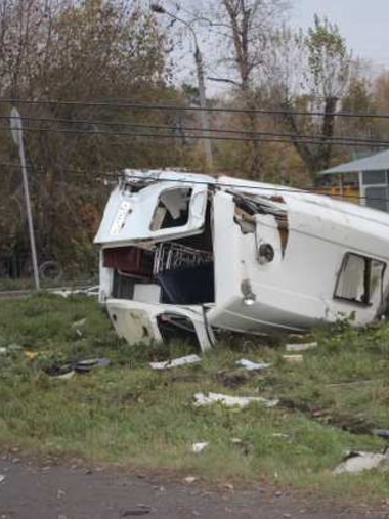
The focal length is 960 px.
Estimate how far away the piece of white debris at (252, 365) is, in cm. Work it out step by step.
Edge pixels: (236, 361), (267, 368)
Real span ≈ 36.8 cm
Span in the image = sqrt((267 - 236)^2 + (368 - 361)^2) = 32 px
Depth = focal length * real span / span in the image = 960 * 36.8 / 32 = 1104.0 cm
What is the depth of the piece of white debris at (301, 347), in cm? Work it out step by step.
Edge pixels: (285, 348), (317, 345)
Real span ≈ 40.1 cm
Span in the image = sqrt((317 - 285)^2 + (348 - 345)^2) = 32 px
Depth = focal length * real span / span in the image = 960 * 40.1 / 32 = 1203.0 cm
